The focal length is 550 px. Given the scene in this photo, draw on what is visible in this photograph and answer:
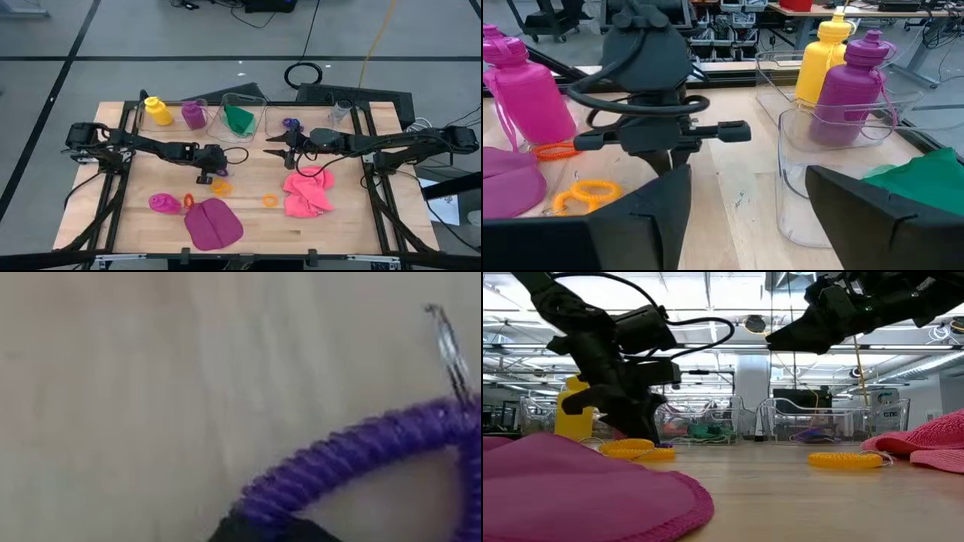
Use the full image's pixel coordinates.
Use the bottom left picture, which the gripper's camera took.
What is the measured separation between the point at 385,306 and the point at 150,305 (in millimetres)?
46

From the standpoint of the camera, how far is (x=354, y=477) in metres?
0.100

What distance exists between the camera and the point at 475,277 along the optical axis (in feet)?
0.368

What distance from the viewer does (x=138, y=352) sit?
10.7cm

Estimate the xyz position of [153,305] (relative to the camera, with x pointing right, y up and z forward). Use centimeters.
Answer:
(-1.7, 2.0, 11.0)

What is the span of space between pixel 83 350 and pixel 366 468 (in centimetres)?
5.8

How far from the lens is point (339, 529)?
4.03 inches

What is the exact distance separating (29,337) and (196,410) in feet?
0.127

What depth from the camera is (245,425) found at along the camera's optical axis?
10.4 centimetres

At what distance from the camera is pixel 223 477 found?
0.102 meters

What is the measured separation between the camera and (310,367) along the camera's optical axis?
108mm

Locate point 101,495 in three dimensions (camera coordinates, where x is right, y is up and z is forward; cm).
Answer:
(-2.6, -1.7, 10.1)

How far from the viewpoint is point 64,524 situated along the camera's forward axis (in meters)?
0.101

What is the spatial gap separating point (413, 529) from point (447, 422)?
0.021m
